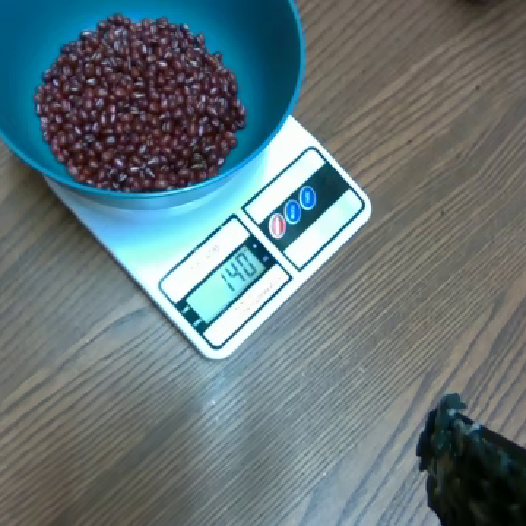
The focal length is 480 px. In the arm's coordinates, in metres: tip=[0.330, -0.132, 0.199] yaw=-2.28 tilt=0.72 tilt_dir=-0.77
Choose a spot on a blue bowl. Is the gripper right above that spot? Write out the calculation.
Blue bowl: pixel (22, 28)
Going straight down, the gripper lands at: (184, 406)
Gap right in the picture ≈ -0.096 m
Gap up in the picture ≈ 0.205 m
Picture right, in the arm's axes = (cos(yaw), sin(yaw)) = (cos(-2.28), sin(-2.28)) = (-0.651, -0.759)
Picture up, in the arm's axes = (-sin(yaw), cos(yaw)) = (0.759, -0.651)
Move = gap right × picture right + gap up × picture up = -0.096 × (-0.651, -0.759) + 0.205 × (0.759, -0.651) = (0.218, -0.061) m
Target = tip + move = (0.330, -0.132) + (0.218, -0.061) = (0.548, -0.193) m
Length of the move = √(0.218² + (-0.061)²) = 0.226 m
Lined up (within 0.02 m)? 0.226 ≥ 0.02, so no
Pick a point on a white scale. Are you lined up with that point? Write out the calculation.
White scale: pixel (221, 254)
Going straight down, the gripper lands at: (184, 406)
Gap right in the picture ≈ 0.020 m
Gap up in the picture ≈ 0.091 m
Picture right, in the arm's axes = (cos(yaw), sin(yaw)) = (cos(-2.28), sin(-2.28)) = (-0.651, -0.759)
Picture up, in the arm's axes = (-sin(yaw), cos(yaw)) = (0.759, -0.651)
Move = gap right × picture right + gap up × picture up = 0.020 × (-0.651, -0.759) + 0.091 × (0.759, -0.651) = (0.056, -0.074) m
Target = tip + move = (0.330, -0.132) + (0.056, -0.074) = (0.386, -0.206) m
Length of the move = √(0.056² + (-0.074)²) = 0.093 m
Lined up (within 0.02 m)? 0.093 ≥ 0.02, so no
